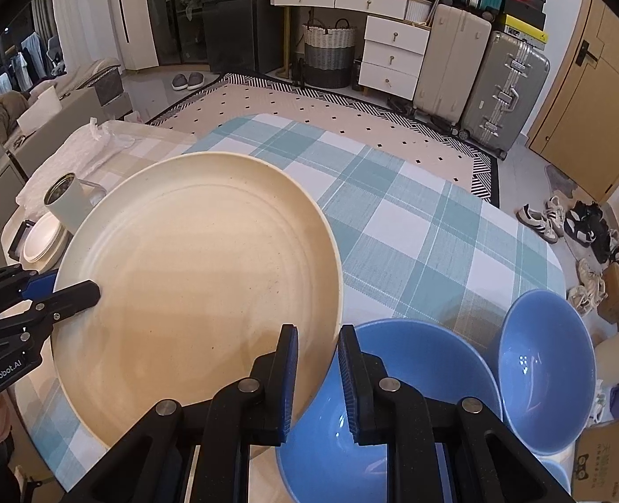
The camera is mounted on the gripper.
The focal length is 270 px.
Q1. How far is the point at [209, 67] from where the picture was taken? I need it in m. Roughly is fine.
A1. 2.02 m

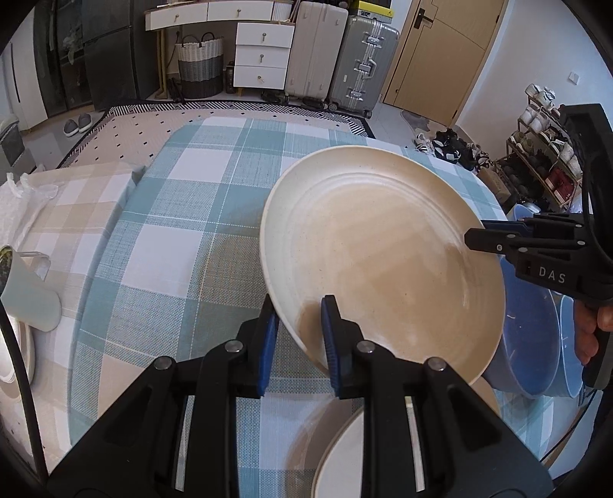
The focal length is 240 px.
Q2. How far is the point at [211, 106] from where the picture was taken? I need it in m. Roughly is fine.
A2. 1.54 m

